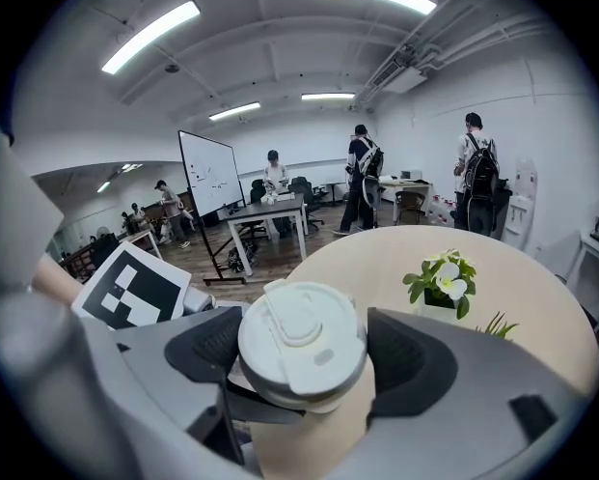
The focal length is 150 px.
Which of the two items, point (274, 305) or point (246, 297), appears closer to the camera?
point (274, 305)

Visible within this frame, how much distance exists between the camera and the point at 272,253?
2.16 metres

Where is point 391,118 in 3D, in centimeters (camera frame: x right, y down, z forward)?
(242.6, -323.6, 277.5)

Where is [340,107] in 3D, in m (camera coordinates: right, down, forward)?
(1.188, -3.839, 3.249)

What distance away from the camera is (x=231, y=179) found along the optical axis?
1.96 metres

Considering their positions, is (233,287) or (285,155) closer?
(233,287)

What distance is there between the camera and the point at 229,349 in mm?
67

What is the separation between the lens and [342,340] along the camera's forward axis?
0.06 meters

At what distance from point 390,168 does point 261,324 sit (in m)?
4.70

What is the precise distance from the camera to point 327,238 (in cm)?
239.0

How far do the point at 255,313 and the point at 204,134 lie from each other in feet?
17.25

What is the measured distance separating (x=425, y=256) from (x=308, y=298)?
1.668 ft

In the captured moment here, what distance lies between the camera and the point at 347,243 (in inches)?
22.23

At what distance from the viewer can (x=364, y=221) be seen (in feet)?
7.20

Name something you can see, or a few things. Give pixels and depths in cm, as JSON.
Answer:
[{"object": "white flip-top lid", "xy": [302, 346], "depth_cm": 6.4}]

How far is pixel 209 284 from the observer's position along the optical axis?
64.69 inches

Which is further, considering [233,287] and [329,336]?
[233,287]

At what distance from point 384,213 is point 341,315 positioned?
3.56 metres
